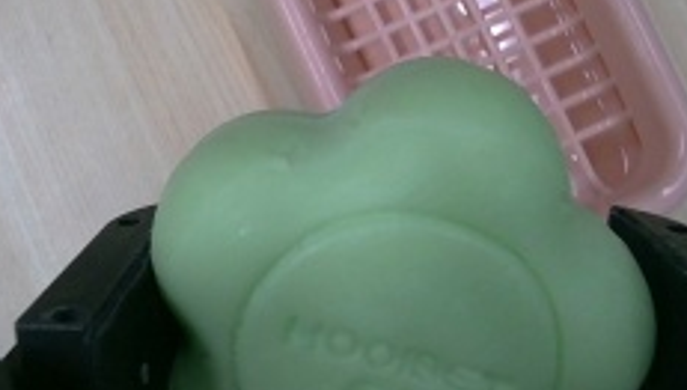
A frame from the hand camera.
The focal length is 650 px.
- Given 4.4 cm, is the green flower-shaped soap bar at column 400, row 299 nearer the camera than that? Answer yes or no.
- no
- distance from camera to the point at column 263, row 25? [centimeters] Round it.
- approx. 20 cm
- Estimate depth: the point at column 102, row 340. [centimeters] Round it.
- approx. 6 cm
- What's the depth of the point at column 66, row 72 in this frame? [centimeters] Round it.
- approx. 19 cm
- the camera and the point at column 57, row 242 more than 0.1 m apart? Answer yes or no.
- yes
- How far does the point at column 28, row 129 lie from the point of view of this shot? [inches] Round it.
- approx. 8 in
